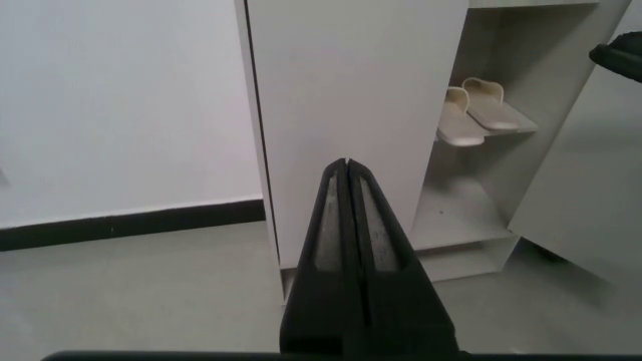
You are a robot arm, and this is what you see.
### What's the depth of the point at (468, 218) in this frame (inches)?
~28.0 in.

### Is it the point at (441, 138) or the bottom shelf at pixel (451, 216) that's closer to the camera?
The point at (441, 138).

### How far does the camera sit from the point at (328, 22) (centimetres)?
~34.9 cm.

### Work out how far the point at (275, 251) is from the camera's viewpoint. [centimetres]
~56.4 cm.

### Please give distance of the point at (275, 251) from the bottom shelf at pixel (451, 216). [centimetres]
~39.7 cm.

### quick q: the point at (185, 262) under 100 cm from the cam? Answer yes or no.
Yes.

